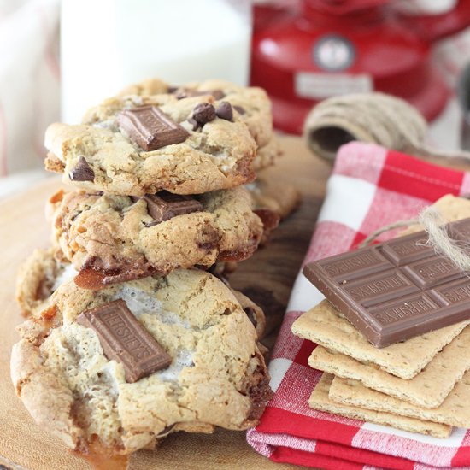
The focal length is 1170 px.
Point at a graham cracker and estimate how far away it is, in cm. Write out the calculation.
Position in the image: (372, 414)
Endpoints: (312, 394), (449, 435)
Apparent size = √((449 - 312)² + (435 - 394)²) = 143 px
Physical size ≈ 6.0 cm
Distance from the camera = focal length × physical size / apparent size = 1170 × 6.0 / 143 = 49.1 cm
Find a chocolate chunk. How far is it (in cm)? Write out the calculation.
Position in the image: (126, 339)
Endpoints: (91, 308), (157, 370)
Apparent size = √((157 - 91)² + (370 - 308)²) = 91 px
Physical size ≈ 3.7 cm
Distance from the camera = focal length × physical size / apparent size = 1170 × 3.7 / 91 = 47.6 cm
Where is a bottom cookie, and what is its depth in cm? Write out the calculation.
Position in the image: (116, 361)
Endpoints: (11, 369), (260, 354)
Apparent size = √((260 - 11)² + (369 - 354)²) = 249 px
Physical size ≈ 10.4 cm
Distance from the camera = focal length × physical size / apparent size = 1170 × 10.4 / 249 = 48.9 cm
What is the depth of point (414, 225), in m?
0.592
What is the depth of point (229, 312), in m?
0.505
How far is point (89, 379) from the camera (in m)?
0.484
